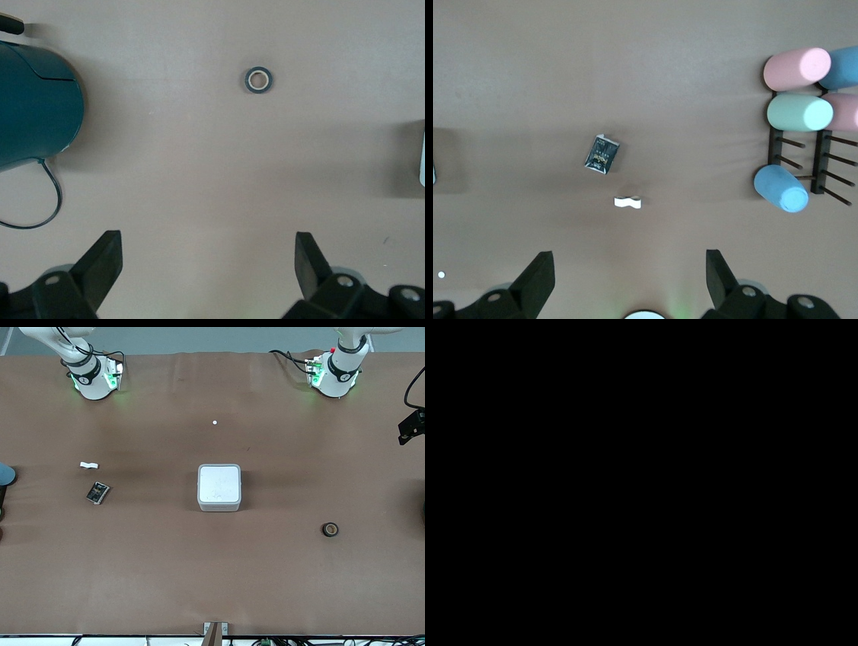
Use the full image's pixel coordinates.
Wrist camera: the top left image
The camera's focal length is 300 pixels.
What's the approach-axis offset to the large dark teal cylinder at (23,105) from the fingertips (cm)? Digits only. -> 28.8
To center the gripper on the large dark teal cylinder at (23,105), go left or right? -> left
